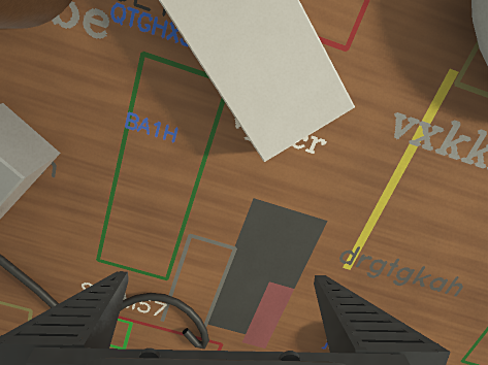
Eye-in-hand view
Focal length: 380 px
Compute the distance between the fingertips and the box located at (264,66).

11.5 centimeters

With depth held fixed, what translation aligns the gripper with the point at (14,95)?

left: 12.6 centimeters, up: 4.8 centimeters

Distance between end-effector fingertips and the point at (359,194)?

14.4 centimeters

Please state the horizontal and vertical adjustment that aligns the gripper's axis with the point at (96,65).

left: 7.4 centimeters, up: 6.6 centimeters

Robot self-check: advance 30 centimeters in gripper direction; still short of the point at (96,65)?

no

